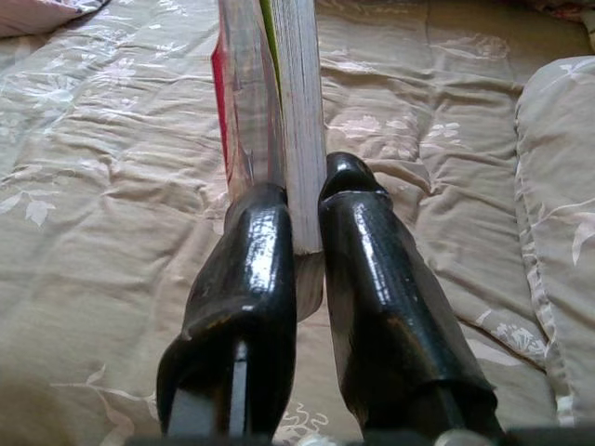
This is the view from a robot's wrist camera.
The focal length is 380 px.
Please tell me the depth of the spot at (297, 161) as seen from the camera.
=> The camera is 78 millimetres from the spot at (297, 161).
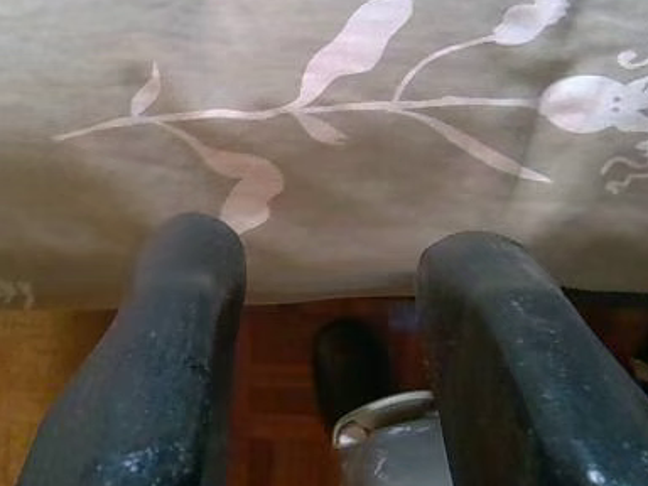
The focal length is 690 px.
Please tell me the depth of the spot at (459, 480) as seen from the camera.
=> The camera is 90 millimetres from the spot at (459, 480).
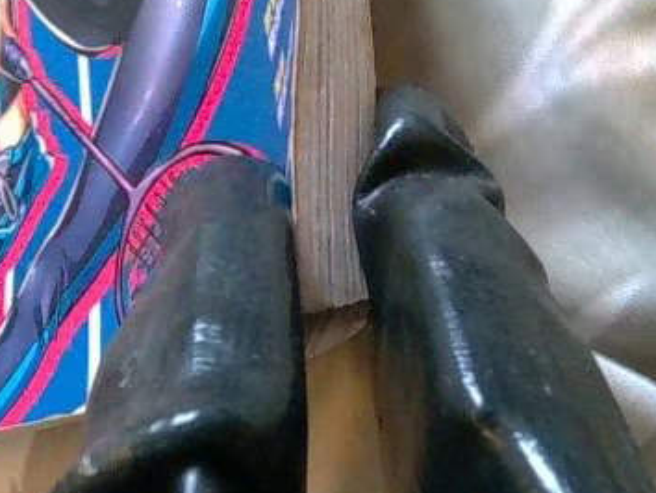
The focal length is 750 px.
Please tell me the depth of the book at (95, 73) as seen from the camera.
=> The camera is 139 millimetres from the book at (95, 73).
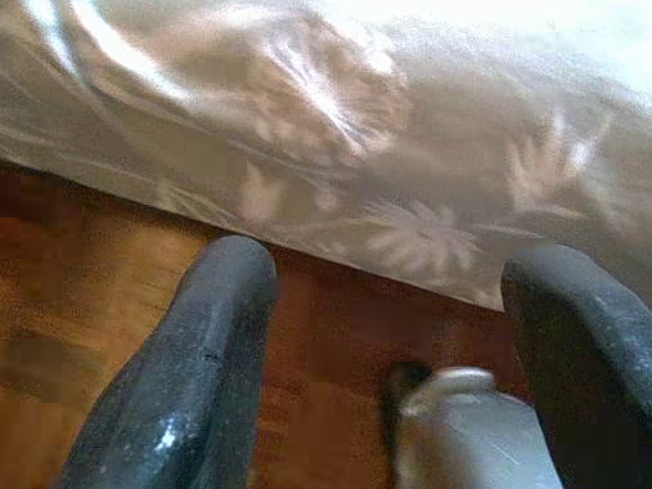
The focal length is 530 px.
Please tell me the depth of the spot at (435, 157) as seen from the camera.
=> The camera is 271 millimetres from the spot at (435, 157).
